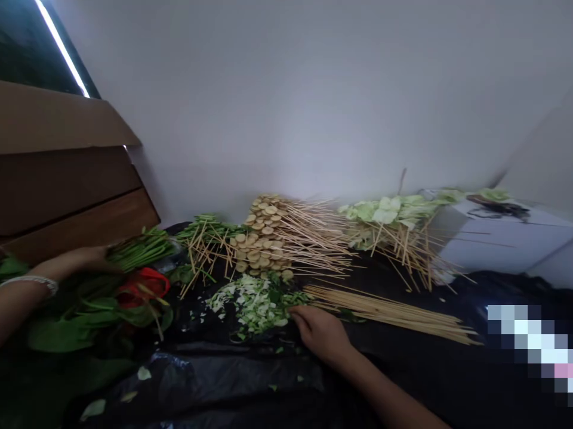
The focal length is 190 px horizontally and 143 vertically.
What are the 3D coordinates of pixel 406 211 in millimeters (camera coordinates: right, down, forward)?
(322, -10, 531)

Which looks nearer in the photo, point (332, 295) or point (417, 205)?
point (332, 295)

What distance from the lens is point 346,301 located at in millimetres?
415

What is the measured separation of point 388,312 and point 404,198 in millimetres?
414

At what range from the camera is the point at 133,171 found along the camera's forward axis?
56.9cm

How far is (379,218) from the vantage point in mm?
531

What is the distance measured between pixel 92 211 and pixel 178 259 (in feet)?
0.965

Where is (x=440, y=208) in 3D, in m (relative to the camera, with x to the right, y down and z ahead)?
(0.397, -0.019, 0.514)

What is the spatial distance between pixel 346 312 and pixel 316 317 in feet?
0.340

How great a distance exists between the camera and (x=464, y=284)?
1.531ft

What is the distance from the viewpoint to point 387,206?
53.8cm

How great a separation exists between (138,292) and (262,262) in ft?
0.877

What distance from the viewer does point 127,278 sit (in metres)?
0.396

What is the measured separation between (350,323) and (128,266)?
1.669ft

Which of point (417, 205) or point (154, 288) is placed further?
point (417, 205)

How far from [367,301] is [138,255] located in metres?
0.552

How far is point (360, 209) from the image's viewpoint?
1.849 feet

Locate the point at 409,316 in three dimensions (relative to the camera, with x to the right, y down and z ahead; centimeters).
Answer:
(24.5, 27.1, 38.8)

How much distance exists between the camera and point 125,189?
1.800ft

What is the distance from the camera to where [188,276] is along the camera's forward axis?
433 millimetres
